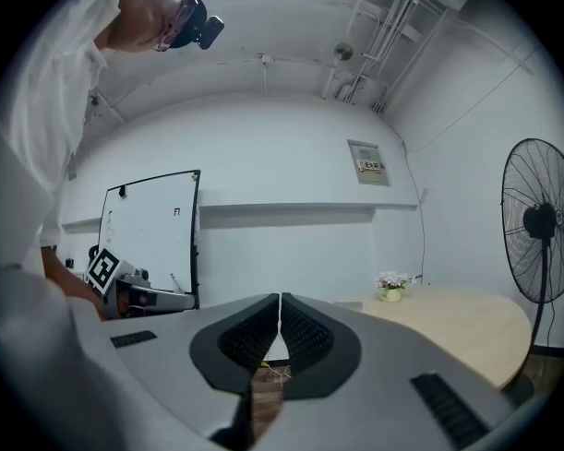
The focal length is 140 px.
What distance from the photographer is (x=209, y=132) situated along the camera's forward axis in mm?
1228

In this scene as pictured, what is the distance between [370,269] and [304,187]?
1042mm

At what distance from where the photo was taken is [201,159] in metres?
1.157

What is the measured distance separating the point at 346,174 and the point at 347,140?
1.586ft

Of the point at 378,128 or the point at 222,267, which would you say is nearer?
the point at 222,267

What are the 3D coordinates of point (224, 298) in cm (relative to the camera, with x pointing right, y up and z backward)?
(-49.3, -62.6, -107.2)

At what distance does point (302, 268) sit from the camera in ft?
3.868

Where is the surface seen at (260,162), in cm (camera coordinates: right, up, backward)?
(-19.0, 56.1, -118.1)

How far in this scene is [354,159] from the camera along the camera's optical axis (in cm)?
133.7

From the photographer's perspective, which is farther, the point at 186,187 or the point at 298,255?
the point at 298,255

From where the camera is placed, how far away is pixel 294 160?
3.972 ft

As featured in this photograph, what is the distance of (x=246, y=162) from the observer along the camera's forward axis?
1.172 meters

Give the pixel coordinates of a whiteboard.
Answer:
[149,234]

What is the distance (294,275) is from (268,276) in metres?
0.222

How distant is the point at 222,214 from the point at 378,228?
1.499 meters

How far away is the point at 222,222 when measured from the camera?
120.0 cm

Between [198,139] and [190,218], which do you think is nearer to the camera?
[190,218]

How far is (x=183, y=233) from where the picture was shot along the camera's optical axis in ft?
2.857
